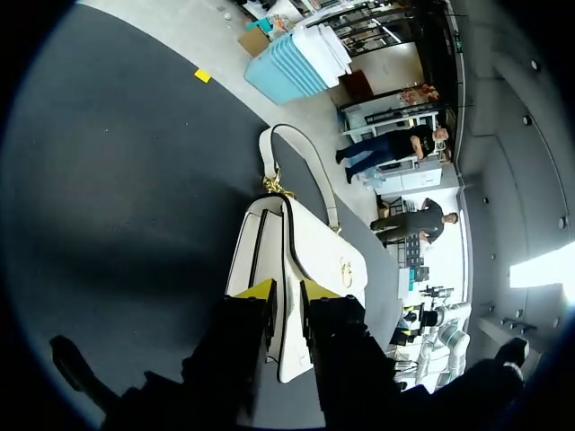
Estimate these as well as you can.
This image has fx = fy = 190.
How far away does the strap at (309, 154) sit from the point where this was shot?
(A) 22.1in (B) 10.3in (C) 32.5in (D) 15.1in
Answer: B
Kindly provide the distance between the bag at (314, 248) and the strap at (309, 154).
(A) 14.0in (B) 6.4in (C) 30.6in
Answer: B
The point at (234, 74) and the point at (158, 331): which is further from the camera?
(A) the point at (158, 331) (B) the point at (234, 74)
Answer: B
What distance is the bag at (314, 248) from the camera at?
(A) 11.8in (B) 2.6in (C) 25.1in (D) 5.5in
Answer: D
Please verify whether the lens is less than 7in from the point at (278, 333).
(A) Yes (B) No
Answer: A
